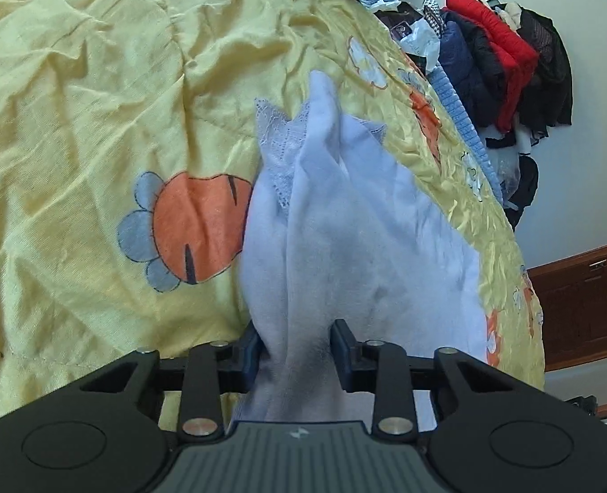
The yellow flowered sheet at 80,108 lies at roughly 0.110 metres from the camera.
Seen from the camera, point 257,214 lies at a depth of 0.162 metres.
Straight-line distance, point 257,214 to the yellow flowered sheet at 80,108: 0.099 metres.
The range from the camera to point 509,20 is 1.128 metres.
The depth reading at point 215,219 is 0.152 metres.
